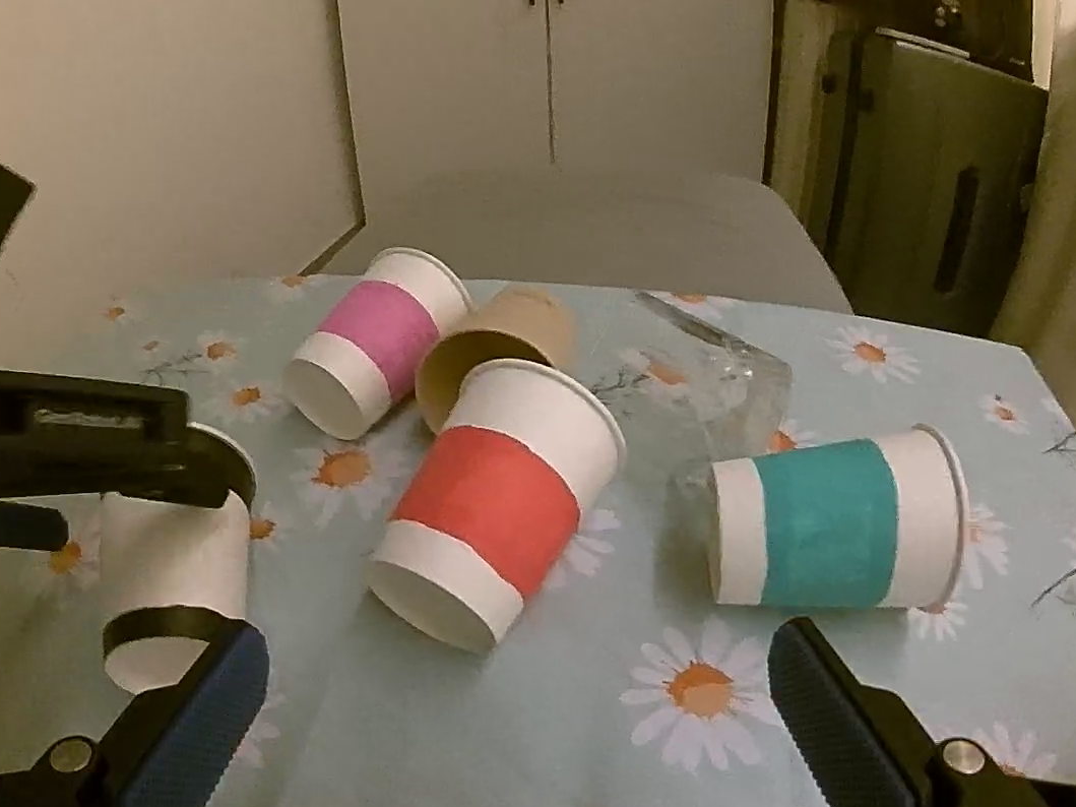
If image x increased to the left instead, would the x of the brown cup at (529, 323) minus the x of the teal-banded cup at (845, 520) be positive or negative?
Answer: positive
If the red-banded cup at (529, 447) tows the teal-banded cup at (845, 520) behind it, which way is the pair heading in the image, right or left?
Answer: left
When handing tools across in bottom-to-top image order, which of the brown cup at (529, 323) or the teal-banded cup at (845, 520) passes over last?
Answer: the brown cup
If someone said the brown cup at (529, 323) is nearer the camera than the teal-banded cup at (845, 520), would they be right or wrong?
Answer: wrong
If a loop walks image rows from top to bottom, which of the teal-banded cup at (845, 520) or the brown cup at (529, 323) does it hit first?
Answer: the brown cup
